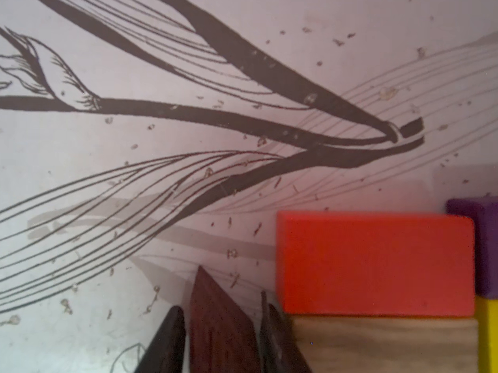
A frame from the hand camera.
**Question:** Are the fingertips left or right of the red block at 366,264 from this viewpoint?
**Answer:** left

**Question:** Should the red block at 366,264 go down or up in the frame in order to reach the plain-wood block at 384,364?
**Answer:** down

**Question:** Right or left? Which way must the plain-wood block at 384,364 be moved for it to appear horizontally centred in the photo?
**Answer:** left

